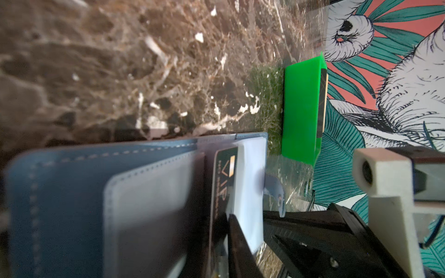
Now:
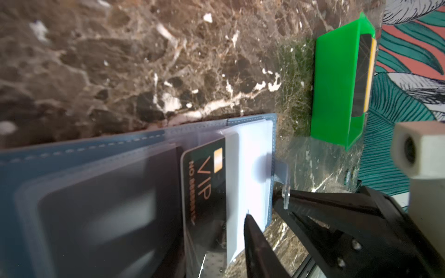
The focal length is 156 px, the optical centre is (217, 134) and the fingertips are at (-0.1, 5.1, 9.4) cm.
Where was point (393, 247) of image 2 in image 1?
[363, 262]
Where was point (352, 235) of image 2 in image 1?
[328, 253]
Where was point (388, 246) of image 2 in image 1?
[360, 261]
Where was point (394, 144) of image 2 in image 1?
[354, 166]
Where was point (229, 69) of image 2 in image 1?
[217, 91]
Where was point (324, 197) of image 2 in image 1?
[302, 216]
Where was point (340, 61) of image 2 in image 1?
[305, 89]
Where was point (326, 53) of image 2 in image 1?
[294, 81]
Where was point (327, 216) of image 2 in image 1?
[305, 236]
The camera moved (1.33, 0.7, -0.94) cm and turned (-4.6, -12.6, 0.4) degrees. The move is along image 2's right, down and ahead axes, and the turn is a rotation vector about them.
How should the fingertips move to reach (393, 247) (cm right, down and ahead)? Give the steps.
Same point in image 1: (363, 262)
Lens distortion: small
Without the rotation = (363, 262) rotated by (4.6, 12.6, -0.4) degrees = (431, 272)
Shift in x = 431 - 393 = 38 px
Pixels from centre = 431 - 217 = 214 px
Depth = (focal length * move right - pixels from centre * move ahead) / shift = (156 * 1.33 - 214 * (-0.94)) / 38 = (207.48 - (-201.16)) / 38 = 408.64 / 38 = 10.8 cm
Right of the camera: about 12.1 cm
Down from the camera: about 7.4 cm
From the fingertips = (right, down, depth) - fingertips = (12.1, 7.4, 10.8) - (-0.1, 5.1, 9.4) = (12.2, 2.3, 1.4) cm
Is that point where the fingertips would close? no
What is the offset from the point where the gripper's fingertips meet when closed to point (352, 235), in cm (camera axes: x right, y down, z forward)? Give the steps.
Same point in image 1: (328, 253)
Lens distortion: small
Without the rotation = (328, 253) rotated by (4.6, 12.6, -0.4) degrees = (381, 255)
Shift in x = 381 - 352 = 29 px
Pixels from centre = 381 - 217 = 164 px
Depth = (focal length * move right - pixels from centre * move ahead) / shift = (156 * 1.33 - 164 * (-0.94)) / 29 = (207.48 - (-154.16)) / 29 = 361.64 / 29 = 12.5 cm
Right of the camera: about 10.8 cm
Down from the camera: about 7.7 cm
From the fingertips = (right, down, depth) - fingertips = (10.8, 7.7, 12.5) - (-0.1, 5.1, 9.4) = (10.9, 2.6, 3.1) cm
Is that point where the fingertips would close? no
